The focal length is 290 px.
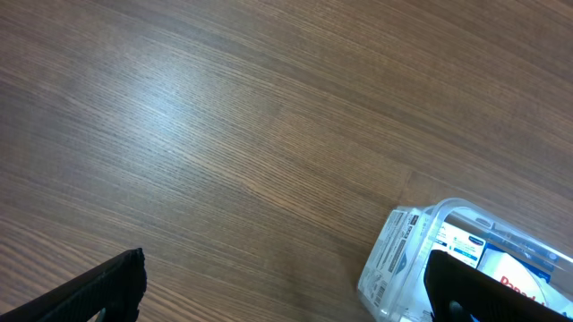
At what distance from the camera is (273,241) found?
0.993ft

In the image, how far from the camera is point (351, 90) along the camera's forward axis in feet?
1.062

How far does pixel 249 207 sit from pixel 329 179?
0.294 ft

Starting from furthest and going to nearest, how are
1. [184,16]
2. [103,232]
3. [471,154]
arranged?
[471,154], [184,16], [103,232]

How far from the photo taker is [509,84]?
34.4 cm

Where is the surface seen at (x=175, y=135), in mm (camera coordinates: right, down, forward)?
(-117, -27, 301)

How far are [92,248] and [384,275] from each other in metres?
0.279

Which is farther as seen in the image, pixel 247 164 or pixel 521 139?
pixel 521 139

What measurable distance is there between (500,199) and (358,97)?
20.2 cm

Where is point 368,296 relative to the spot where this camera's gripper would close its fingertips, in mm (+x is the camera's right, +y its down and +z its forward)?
(74, 89, 167)

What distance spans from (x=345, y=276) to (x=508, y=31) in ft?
1.155

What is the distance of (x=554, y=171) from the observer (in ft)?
1.121

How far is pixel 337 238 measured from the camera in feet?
1.015

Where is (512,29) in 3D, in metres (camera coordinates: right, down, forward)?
(0.274, -0.161, 0.350)

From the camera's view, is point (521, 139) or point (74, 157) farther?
point (521, 139)

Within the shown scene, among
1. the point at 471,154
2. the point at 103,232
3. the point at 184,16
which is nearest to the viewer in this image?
the point at 103,232

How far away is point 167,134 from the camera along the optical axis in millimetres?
300

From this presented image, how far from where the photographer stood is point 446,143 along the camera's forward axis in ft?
1.083

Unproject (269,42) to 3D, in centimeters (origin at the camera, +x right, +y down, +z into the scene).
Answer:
(-2.0, -13.1, 31.9)

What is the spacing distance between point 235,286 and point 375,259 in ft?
0.472

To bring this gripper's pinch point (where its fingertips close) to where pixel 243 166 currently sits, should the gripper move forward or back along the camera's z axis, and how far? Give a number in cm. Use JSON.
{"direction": "forward", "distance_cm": 21.0}

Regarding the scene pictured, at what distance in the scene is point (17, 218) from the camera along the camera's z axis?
0.919 feet

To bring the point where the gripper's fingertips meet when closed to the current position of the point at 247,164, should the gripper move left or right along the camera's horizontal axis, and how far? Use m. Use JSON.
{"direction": "left", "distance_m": 0.041}

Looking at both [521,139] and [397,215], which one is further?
[521,139]

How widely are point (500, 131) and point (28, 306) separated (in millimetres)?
418

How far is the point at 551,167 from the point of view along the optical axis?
1.121ft

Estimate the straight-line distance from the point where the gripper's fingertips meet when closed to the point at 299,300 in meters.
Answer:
0.233
